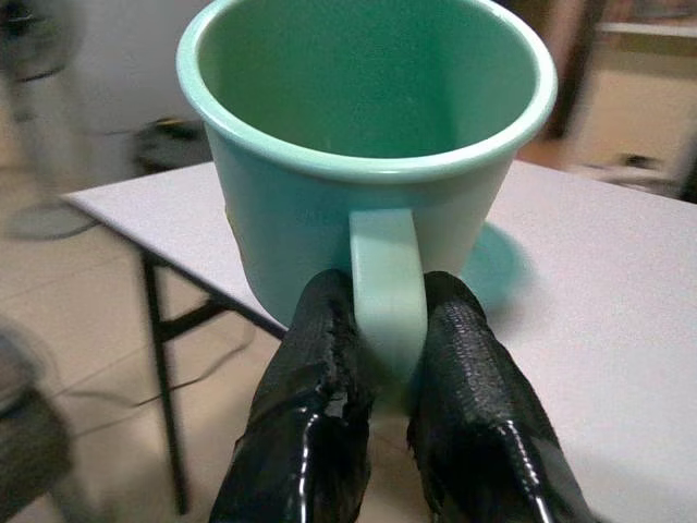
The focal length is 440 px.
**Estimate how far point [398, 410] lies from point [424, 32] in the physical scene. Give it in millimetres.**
Approx. 103 mm.

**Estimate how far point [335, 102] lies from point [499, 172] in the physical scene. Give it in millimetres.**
Approx. 76 mm.

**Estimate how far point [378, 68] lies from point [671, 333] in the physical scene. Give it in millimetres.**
Approx. 373 mm.

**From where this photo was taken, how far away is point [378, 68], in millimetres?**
Approx. 134 mm.

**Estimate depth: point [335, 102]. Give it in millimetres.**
Approx. 145 mm.

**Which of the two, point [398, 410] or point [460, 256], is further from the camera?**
Point [460, 256].

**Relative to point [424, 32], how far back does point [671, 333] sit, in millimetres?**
Approx. 245 mm.

